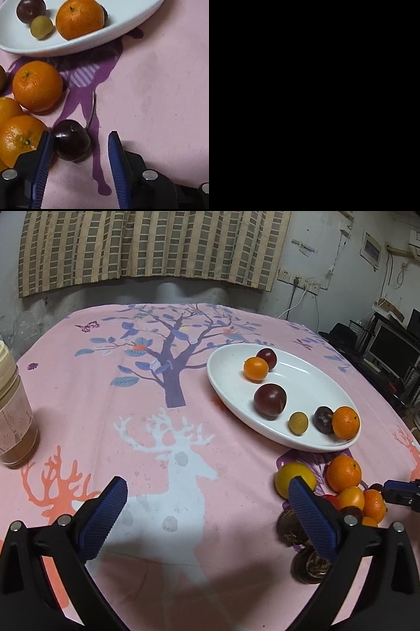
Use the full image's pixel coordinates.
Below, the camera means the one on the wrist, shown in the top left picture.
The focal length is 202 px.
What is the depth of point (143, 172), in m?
0.074
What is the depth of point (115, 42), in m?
0.199
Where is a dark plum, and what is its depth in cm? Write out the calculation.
Location: (71, 145)
Edges: (68, 119), (75, 162)
Size in pixels = √((75 − 68)² + (162 − 119)²) = 44 px
Real size ≈ 3.1 cm
Depth = focal length × real size ÷ size in pixels = 202 × 3.1 ÷ 44 = 14.2 cm
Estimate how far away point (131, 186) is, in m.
0.068
